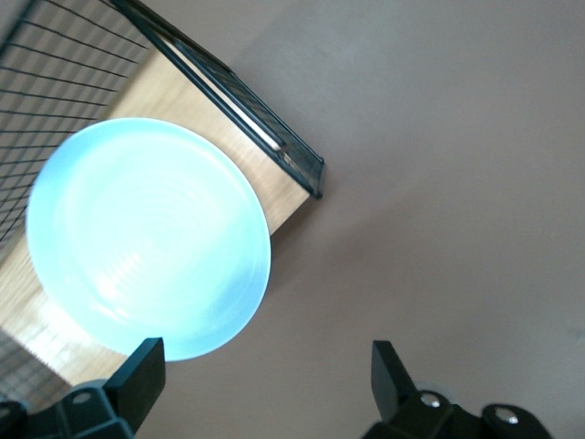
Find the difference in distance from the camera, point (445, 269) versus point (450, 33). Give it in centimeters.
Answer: around 5.6 cm
